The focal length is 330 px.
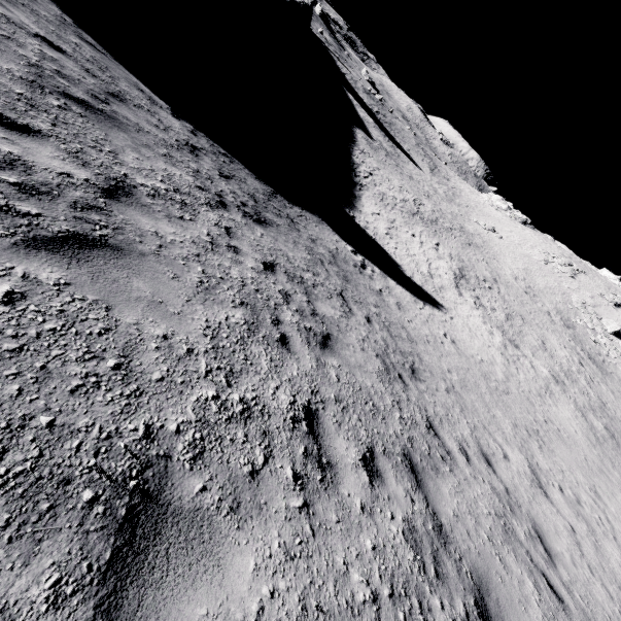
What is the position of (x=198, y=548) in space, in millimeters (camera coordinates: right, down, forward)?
(-708, 1502, 2035)

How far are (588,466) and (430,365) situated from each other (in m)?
9.35

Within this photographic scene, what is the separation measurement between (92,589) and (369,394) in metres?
4.71

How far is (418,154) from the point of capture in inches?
2582

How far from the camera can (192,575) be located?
1.91m

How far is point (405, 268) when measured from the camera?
21.8 metres

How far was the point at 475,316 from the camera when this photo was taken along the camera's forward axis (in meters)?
22.8

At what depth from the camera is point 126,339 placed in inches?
109

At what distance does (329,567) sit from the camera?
8.60 feet

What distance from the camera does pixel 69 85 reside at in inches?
221

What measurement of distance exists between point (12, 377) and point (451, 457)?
22.6 ft

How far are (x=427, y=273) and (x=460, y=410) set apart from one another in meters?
16.0

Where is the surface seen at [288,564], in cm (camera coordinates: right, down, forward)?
(-16, 188, 239)

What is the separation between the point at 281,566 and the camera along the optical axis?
2.34 m

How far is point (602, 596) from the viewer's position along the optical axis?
6.43m

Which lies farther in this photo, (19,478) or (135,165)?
(135,165)

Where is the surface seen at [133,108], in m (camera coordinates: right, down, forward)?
(-3.98, -4.53, 7.41)

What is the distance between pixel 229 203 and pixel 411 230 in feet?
79.6

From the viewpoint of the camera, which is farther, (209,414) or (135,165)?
(135,165)

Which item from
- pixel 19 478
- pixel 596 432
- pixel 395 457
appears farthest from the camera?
pixel 596 432

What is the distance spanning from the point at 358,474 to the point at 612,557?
9.65m

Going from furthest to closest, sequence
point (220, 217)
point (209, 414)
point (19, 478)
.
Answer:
1. point (220, 217)
2. point (209, 414)
3. point (19, 478)
